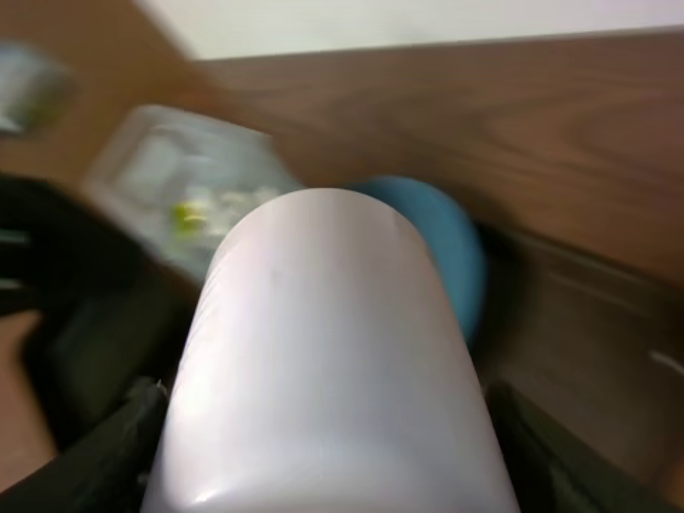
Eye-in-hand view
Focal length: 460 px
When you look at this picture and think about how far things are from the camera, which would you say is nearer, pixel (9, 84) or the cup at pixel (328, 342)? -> the cup at pixel (328, 342)
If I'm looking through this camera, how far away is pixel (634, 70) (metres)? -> 0.356 m
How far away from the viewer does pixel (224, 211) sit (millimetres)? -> 451 mm
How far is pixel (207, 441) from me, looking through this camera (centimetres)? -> 6.4 cm
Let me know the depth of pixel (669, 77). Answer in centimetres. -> 33.8 cm
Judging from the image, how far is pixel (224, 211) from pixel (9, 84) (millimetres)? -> 252 mm
